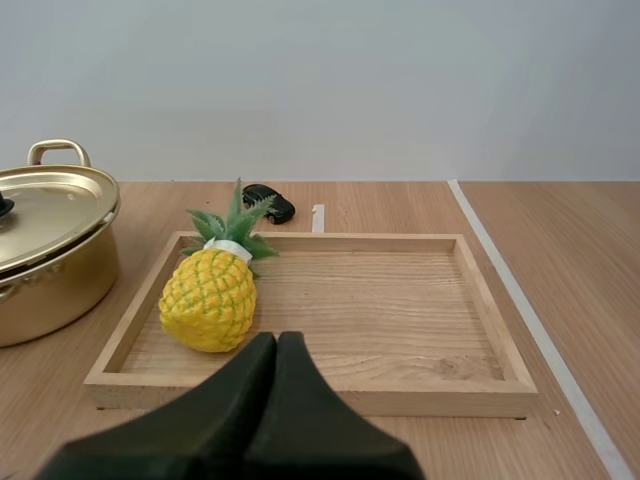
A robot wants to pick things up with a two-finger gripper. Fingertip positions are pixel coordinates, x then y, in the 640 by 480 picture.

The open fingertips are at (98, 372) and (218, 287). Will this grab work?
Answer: No

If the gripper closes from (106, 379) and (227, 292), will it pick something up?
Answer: No

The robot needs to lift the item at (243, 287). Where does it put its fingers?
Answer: [[145, 325], [272, 291]]

